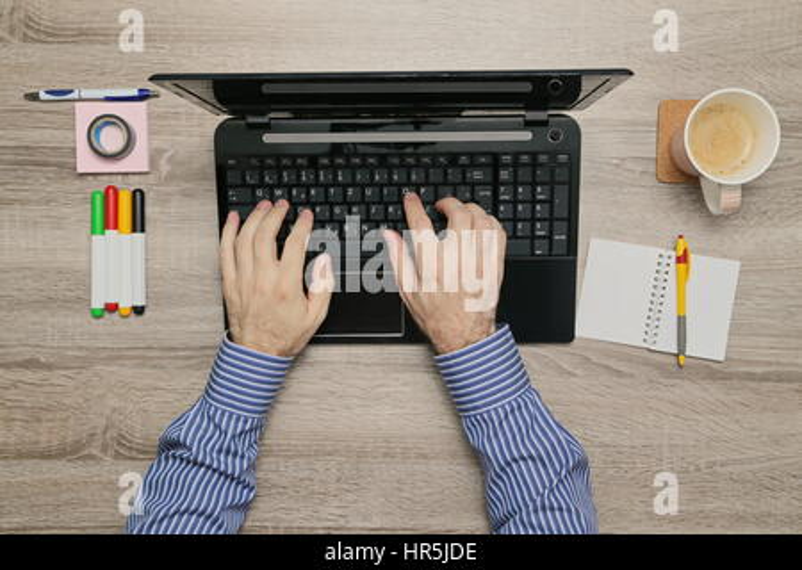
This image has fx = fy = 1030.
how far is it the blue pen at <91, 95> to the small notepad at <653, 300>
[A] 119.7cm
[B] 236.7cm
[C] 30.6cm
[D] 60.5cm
[D] 60.5cm
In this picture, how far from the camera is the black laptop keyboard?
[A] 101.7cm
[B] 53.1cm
[A] 101.7cm
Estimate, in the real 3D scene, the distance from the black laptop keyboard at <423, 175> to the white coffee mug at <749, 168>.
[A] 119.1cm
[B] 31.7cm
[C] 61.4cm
[B] 31.7cm
